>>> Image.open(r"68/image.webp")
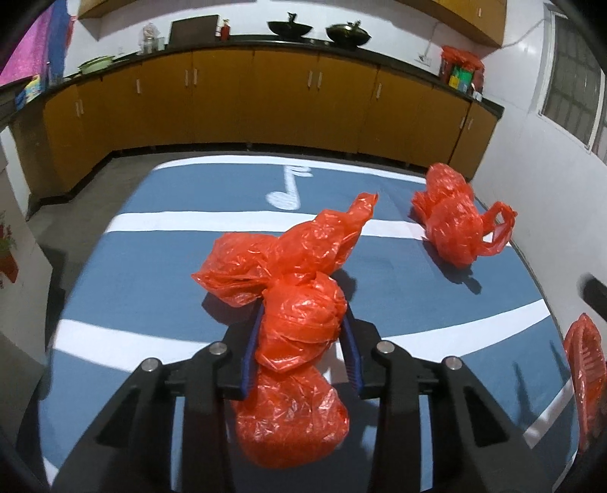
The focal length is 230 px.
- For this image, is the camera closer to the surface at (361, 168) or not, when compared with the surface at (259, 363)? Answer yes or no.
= No.
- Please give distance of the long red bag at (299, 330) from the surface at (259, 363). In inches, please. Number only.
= 0.9
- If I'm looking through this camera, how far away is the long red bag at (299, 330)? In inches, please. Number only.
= 3.3
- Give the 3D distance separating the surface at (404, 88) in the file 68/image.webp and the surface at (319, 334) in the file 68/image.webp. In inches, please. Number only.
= 64.4
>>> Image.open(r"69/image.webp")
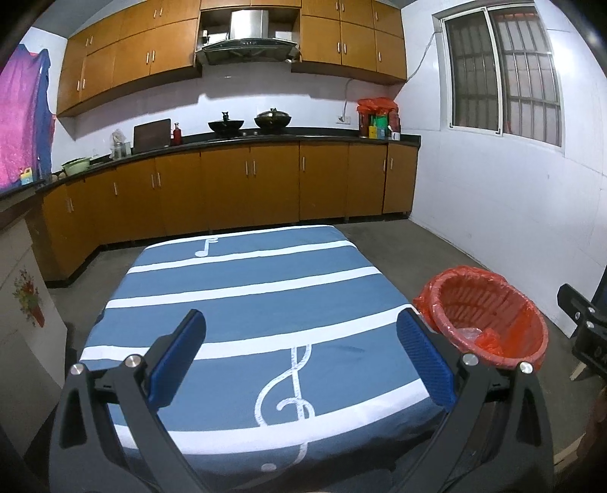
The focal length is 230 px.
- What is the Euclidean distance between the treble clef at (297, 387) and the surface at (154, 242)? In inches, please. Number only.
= 77.2
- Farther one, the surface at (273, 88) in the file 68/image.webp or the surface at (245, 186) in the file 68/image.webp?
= surface at (273, 88) in the file 68/image.webp
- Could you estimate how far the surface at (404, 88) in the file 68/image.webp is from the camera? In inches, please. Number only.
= 44.9
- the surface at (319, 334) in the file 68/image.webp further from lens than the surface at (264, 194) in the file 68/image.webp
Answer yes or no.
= No.
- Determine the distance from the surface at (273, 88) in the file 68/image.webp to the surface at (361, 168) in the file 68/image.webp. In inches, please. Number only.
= 47.2
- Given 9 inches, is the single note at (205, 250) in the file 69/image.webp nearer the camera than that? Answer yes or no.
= No.
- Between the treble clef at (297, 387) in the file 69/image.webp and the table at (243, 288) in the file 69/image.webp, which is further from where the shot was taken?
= table
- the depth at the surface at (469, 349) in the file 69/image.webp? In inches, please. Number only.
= 9.4
